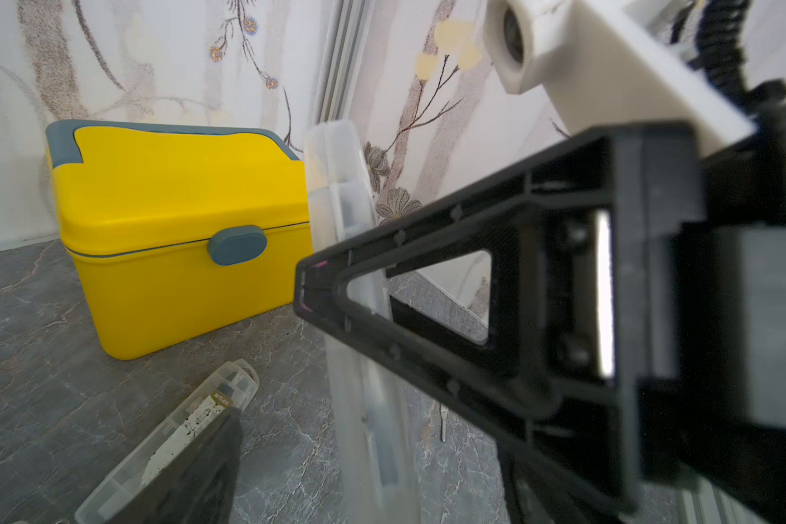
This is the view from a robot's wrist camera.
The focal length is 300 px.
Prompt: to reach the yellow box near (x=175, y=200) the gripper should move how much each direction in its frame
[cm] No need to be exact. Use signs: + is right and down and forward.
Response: -14, -2, +15

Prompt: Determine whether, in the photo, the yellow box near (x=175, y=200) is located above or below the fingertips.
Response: above

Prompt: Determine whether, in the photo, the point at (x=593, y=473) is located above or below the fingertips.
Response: below

